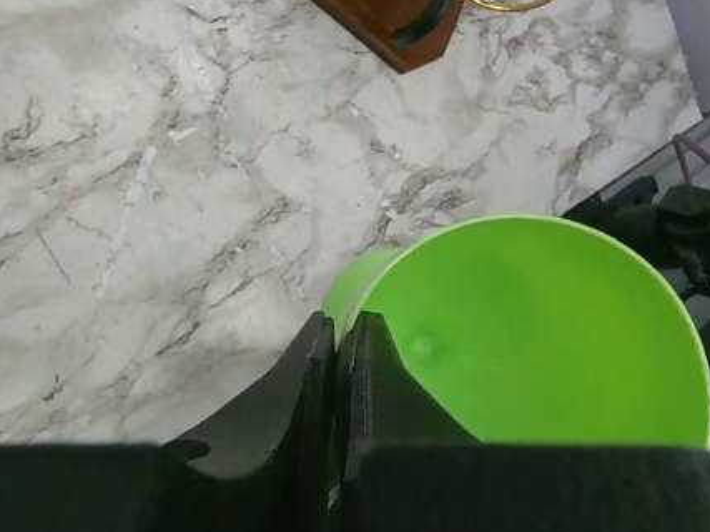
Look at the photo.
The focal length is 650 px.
Given the spot at pixel (x=275, y=180) and the spot at pixel (x=39, y=188), the farther one from the lens is the spot at pixel (x=275, y=180).
Between the spot at pixel (x=566, y=290) and the spot at pixel (x=275, y=180), the distance is 11 inches.
distance from the spot at pixel (x=216, y=122) to the spot at pixel (x=152, y=241) is roughly 3 inches
The spot at pixel (x=216, y=122) appears at a camera distance of 16 inches.
The spot at pixel (x=218, y=27) is at a depth of 16 inches.
